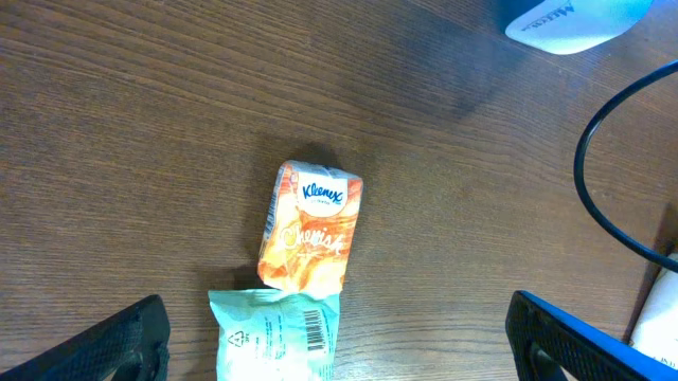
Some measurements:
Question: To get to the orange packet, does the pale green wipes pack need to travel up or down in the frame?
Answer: Up

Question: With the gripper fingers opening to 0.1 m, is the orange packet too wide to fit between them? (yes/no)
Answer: No

